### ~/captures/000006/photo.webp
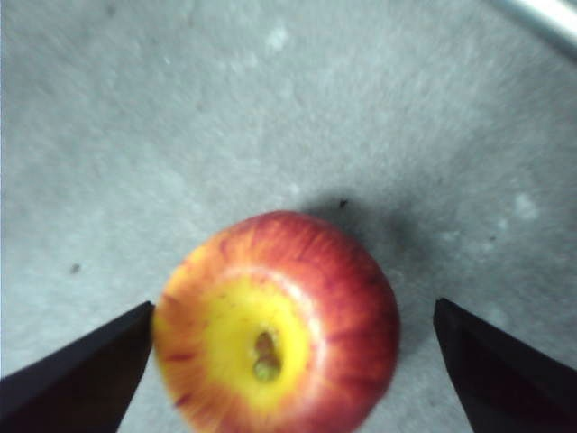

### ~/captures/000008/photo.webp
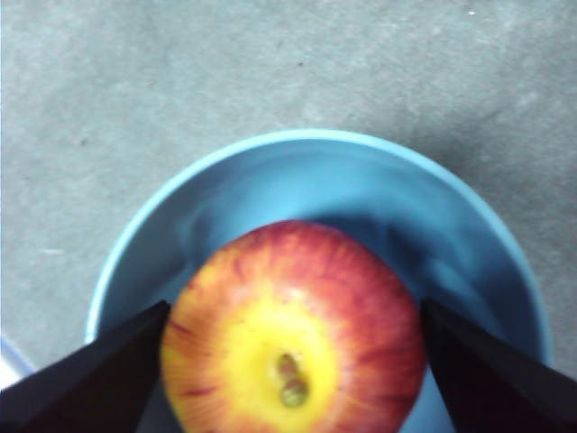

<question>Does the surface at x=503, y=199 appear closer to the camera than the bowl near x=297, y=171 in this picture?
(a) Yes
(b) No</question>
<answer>(b)</answer>
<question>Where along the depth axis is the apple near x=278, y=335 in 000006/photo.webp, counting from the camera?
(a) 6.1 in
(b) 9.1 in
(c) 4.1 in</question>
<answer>(c)</answer>
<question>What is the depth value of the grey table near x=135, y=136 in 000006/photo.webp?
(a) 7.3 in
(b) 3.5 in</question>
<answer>(a)</answer>
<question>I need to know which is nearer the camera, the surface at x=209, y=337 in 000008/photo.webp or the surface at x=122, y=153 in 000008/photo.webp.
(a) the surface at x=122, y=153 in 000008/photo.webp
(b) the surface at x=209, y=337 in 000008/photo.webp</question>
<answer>(b)</answer>
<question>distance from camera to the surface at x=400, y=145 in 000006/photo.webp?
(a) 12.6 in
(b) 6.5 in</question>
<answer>(b)</answer>
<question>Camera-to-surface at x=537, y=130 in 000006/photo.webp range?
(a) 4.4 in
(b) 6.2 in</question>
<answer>(b)</answer>
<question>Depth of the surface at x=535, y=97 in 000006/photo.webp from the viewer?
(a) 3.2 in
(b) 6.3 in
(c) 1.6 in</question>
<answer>(b)</answer>
